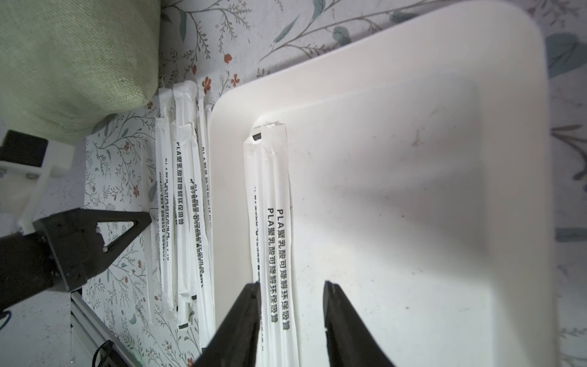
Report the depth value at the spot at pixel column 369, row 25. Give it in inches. 5.7
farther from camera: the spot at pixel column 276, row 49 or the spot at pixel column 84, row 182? spot at pixel column 84, row 182
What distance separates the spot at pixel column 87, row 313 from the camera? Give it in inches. 17.2
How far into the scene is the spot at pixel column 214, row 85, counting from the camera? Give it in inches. 9.0
